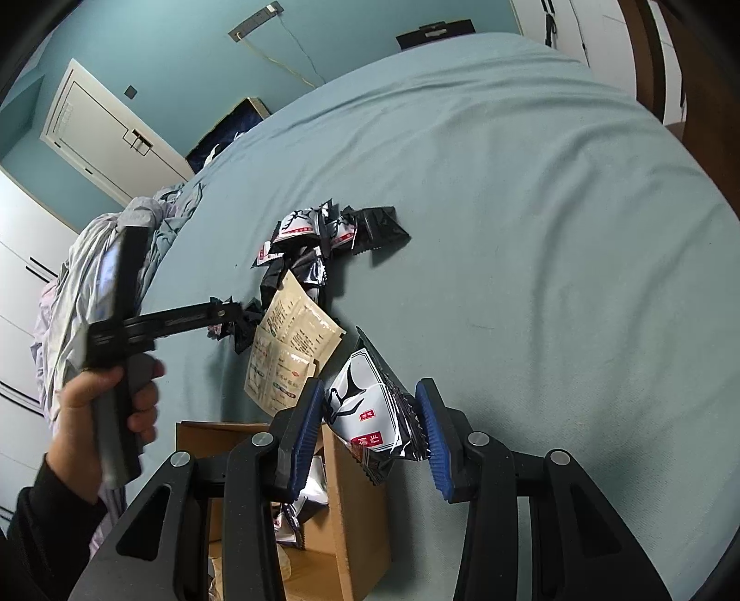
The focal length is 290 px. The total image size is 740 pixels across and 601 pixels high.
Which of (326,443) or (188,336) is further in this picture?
(188,336)

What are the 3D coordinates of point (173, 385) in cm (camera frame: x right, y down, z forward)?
(-30.9, 11.8, 36.3)

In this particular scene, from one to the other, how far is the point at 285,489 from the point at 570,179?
1.076ft

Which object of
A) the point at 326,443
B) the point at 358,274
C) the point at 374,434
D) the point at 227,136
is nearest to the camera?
the point at 374,434

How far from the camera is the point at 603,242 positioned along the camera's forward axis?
0.179m

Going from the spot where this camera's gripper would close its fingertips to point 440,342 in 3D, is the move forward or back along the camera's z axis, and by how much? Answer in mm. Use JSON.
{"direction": "forward", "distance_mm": 88}

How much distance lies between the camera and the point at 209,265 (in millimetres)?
448

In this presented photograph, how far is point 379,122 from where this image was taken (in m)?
0.402

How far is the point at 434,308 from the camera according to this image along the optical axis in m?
0.231

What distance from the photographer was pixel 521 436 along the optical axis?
162 mm

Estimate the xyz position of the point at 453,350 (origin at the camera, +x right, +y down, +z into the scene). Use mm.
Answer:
(64, 30, 210)

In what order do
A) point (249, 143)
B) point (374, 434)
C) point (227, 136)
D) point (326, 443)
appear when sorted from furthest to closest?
point (227, 136) → point (249, 143) → point (326, 443) → point (374, 434)

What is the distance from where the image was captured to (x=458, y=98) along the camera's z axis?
344mm

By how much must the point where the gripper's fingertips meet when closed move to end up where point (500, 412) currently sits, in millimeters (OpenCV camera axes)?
(91, 34, 47)

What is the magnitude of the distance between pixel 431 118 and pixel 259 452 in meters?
0.447

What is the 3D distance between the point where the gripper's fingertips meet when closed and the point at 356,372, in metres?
0.018

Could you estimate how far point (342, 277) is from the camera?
289mm

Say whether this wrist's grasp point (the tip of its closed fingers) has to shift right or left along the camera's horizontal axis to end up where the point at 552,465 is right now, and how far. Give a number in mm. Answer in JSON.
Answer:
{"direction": "right", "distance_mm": 52}

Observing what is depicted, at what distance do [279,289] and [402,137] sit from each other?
27.6cm

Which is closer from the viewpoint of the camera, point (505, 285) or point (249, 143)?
point (505, 285)

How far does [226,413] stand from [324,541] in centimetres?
18.2

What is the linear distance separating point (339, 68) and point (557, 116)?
1562 mm

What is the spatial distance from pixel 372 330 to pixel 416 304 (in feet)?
0.145

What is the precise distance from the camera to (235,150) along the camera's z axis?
0.725 meters

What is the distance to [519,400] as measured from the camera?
173 mm

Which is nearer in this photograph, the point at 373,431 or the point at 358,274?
the point at 373,431

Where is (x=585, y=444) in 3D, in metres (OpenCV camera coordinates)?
(0.147, 0.090, 0.136)
